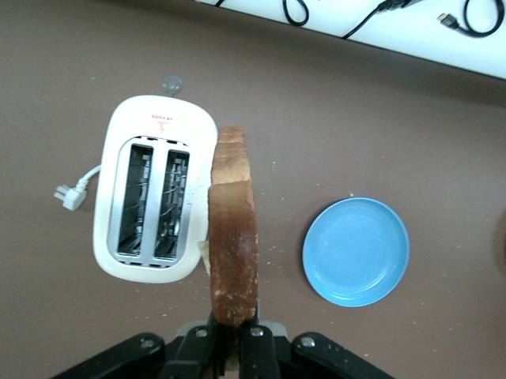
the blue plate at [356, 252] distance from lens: 56.1 cm
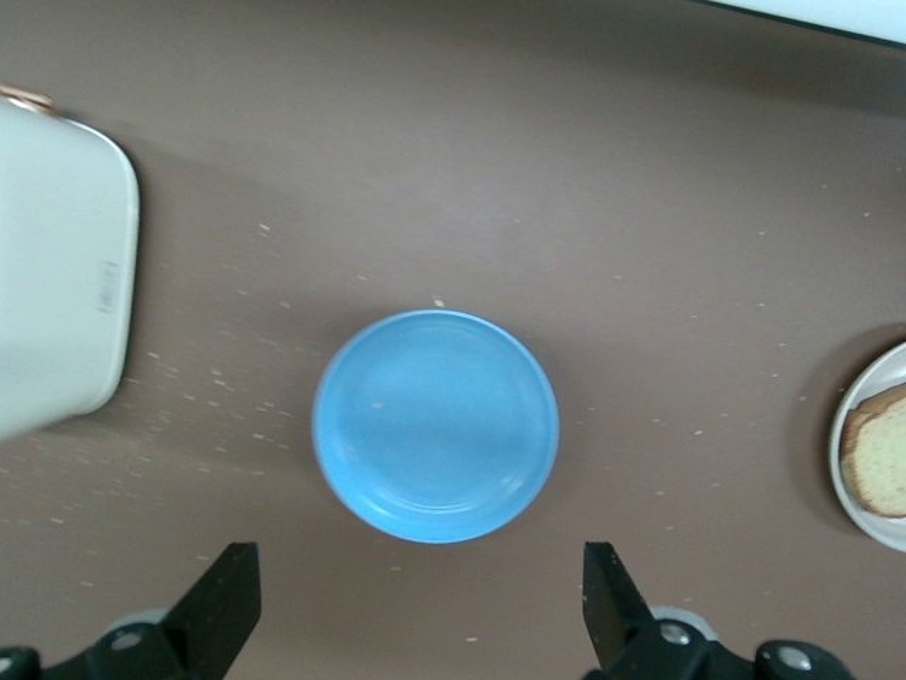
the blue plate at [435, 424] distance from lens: 46.8 cm
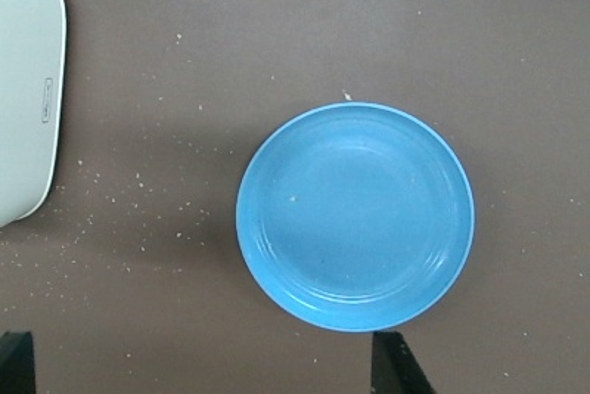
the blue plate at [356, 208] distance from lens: 49.8 cm
